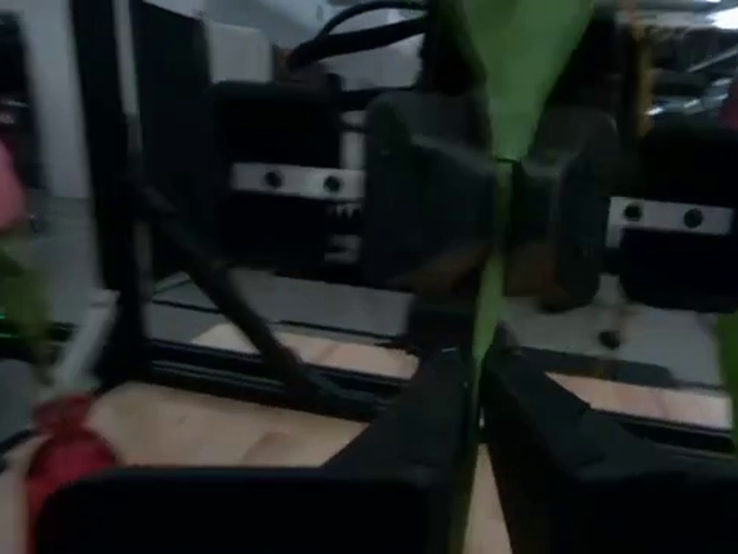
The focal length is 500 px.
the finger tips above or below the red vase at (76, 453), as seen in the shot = above
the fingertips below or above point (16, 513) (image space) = above
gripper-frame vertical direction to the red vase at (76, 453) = down
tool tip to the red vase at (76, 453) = 0.345 metres
